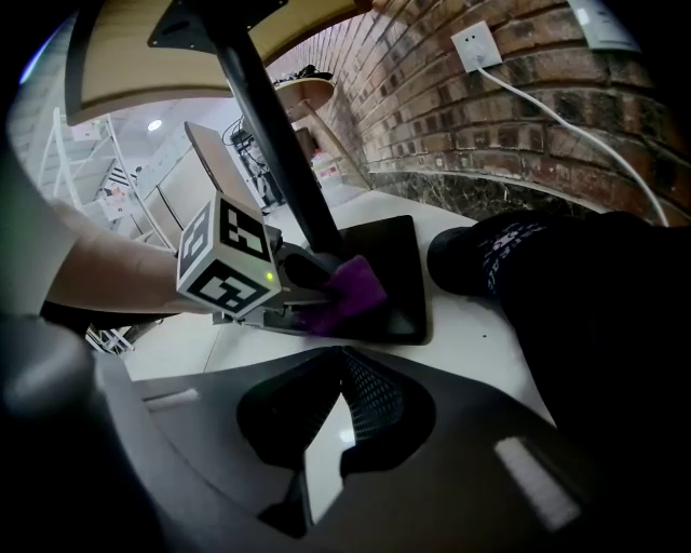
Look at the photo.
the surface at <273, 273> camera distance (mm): 132
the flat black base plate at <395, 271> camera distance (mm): 292
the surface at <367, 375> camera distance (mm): 79
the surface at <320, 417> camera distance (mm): 81
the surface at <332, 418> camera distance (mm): 159
